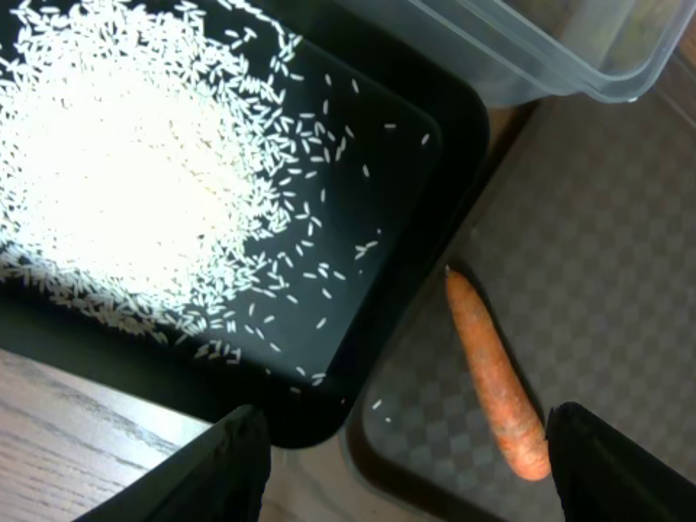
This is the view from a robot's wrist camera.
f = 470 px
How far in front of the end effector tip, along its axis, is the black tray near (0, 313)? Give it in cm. 10.4 cm.
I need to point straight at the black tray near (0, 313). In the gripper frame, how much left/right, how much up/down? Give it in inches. Left: 7.0 in, down: 1.6 in.
